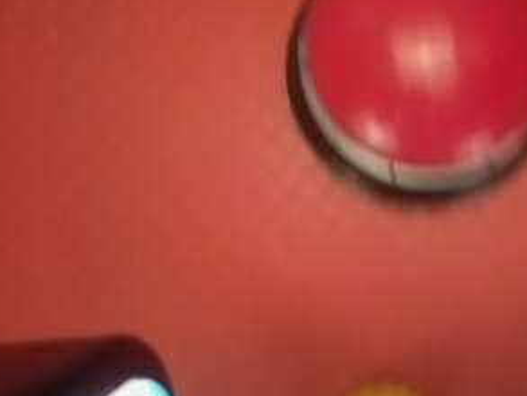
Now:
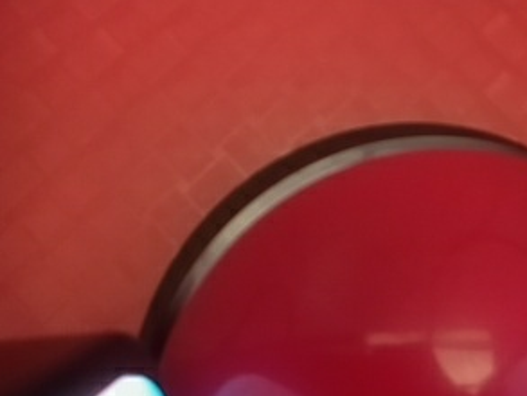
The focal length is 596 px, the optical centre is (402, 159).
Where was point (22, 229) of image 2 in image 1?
[224, 15]
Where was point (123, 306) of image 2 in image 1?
[277, 48]
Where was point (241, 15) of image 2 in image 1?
out of view
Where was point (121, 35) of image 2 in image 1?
out of view
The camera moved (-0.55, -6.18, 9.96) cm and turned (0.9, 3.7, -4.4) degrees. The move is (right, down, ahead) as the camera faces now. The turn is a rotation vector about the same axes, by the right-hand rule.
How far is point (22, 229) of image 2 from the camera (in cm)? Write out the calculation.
Match in image 1: (224, 15)
Lens distortion: too large to triangulate
Depth ≈ 9.6 cm
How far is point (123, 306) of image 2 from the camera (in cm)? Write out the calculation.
Match in image 1: (277, 48)
Lens distortion: too large to triangulate
Depth ≈ 9.6 cm
